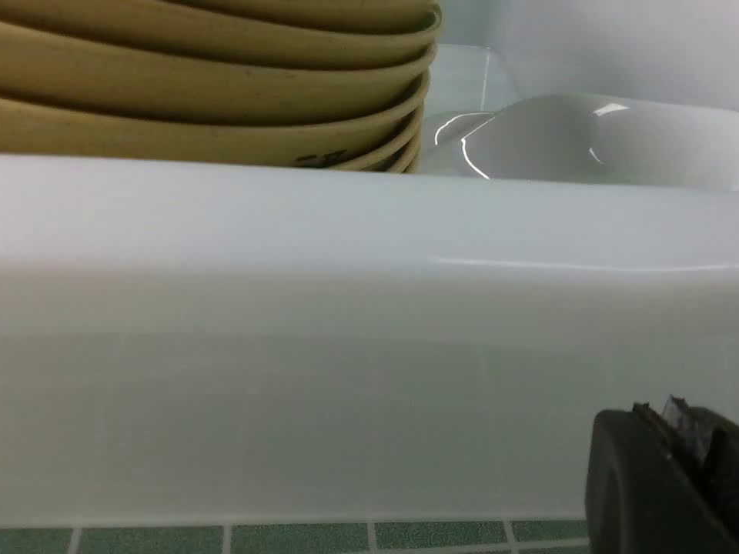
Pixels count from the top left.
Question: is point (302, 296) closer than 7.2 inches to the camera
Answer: yes

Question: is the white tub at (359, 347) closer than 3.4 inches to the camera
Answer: no

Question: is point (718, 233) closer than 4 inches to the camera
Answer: no

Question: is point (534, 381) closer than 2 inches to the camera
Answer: no

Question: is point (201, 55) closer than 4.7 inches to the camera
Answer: no

